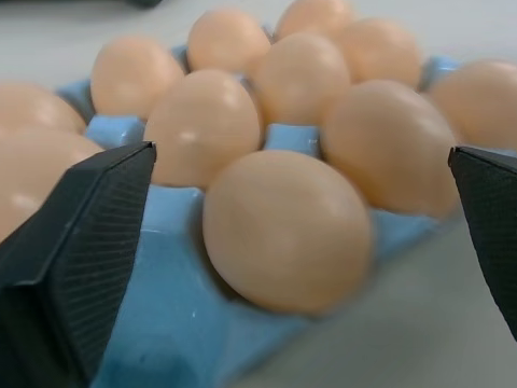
In reality, the egg at 288,230 is 4.6 cm wide.
The estimated depth of the egg at 288,230 from the camera is 10.5 cm.
